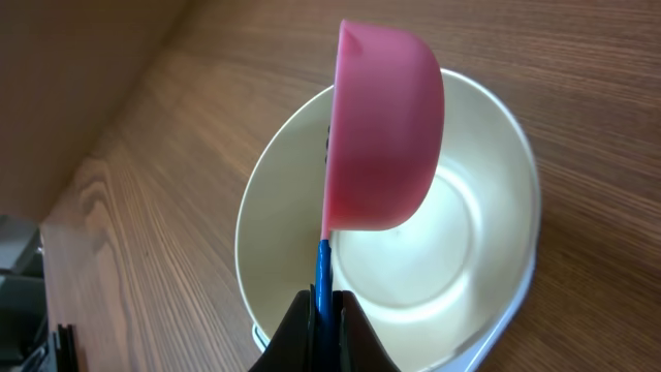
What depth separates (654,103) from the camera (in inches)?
7.95

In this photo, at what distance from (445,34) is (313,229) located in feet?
0.721

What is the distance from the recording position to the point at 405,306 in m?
0.197

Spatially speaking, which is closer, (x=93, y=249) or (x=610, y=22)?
(x=610, y=22)

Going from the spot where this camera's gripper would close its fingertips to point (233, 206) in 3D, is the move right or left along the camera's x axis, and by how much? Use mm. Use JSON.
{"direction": "left", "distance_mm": 109}

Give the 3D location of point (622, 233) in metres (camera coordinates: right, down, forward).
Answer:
(0.168, 0.027, 0.188)

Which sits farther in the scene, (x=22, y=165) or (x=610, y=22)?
(x=22, y=165)

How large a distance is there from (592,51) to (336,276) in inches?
9.44

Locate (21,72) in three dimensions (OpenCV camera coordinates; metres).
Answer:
(-0.594, -0.219, 0.645)

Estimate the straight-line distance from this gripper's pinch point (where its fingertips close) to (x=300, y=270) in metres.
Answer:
0.140

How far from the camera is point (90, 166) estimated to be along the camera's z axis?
72.6cm

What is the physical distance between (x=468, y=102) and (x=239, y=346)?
0.285 meters

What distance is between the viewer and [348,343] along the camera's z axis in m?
0.064

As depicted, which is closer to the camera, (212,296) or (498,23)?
(498,23)

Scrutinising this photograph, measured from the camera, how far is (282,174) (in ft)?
0.771

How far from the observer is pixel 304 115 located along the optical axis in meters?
0.224

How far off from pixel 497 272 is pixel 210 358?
0.948ft

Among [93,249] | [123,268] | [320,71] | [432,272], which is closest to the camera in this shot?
[432,272]

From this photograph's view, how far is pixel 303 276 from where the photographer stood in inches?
9.06

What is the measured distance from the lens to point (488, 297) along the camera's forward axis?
15.9 centimetres

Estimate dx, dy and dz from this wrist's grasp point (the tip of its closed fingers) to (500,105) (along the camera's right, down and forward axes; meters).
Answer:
(0.076, -0.070, 0.050)

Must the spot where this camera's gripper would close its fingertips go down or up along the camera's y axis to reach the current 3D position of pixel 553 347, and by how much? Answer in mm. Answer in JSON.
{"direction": "down", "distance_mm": 57}

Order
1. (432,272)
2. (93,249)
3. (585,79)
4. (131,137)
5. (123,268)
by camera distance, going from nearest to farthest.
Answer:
(432,272) < (585,79) < (123,268) < (93,249) < (131,137)

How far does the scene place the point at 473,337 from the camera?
122 millimetres

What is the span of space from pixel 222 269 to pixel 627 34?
396mm

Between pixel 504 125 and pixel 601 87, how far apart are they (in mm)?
137

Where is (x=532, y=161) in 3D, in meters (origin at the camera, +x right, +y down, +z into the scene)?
(0.080, -0.009, 0.130)
